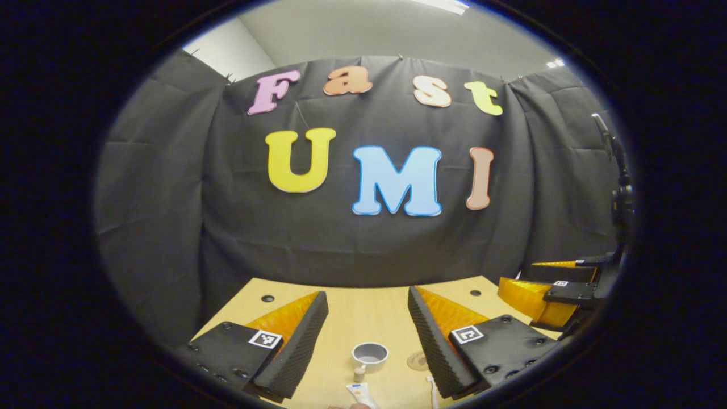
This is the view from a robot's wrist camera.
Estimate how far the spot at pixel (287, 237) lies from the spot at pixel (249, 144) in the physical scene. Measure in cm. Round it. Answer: about 60 centimetres
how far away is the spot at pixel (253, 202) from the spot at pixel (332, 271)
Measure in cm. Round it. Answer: about 58 centimetres
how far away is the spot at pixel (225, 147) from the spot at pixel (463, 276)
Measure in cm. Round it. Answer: about 162 centimetres
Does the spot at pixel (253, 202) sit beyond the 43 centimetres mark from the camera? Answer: yes
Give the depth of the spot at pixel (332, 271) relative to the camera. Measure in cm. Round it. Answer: about 85 centimetres
